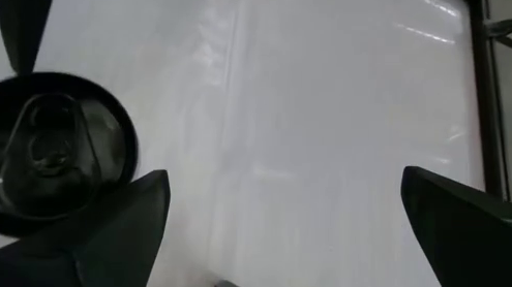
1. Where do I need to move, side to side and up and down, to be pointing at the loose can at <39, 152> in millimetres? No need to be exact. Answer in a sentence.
To face the loose can at <39, 152> head-on, the hand should translate 75mm left and 14mm up.
